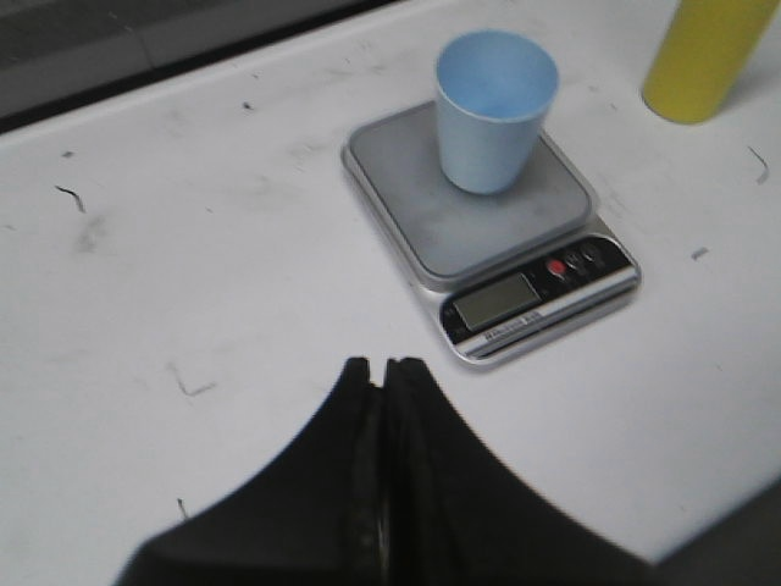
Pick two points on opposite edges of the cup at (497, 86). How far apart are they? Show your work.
Actual size: about 10.4 cm
Opposite edges: (497, 29), (497, 192)
Size in the image = 192 - 29 = 163 px
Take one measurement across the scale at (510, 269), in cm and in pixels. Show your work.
Actual size: about 14.5 cm
Opposite edges: (402, 265), (575, 170)
Size in the image = sqrt((575 - 402)^2 + (265 - 170)^2) = 197 px
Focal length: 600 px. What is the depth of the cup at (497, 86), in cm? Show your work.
Depth = focal length * actual size / size in the image = 600 * 10.4 / 163 = 38.3 cm
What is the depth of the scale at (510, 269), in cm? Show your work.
Depth = focal length * actual size / size in the image = 600 * 14.5 / 197 = 44.2 cm
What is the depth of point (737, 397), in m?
0.387
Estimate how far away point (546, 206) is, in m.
0.418
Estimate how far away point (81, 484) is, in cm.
35.4
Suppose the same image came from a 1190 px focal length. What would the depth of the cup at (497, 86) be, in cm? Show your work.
Depth = focal length * actual size / size in the image = 1190 * 10.4 / 163 = 75.9 cm
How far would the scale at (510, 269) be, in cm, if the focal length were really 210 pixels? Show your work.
Depth = focal length * actual size / size in the image = 210 * 14.5 / 197 = 15.5 cm
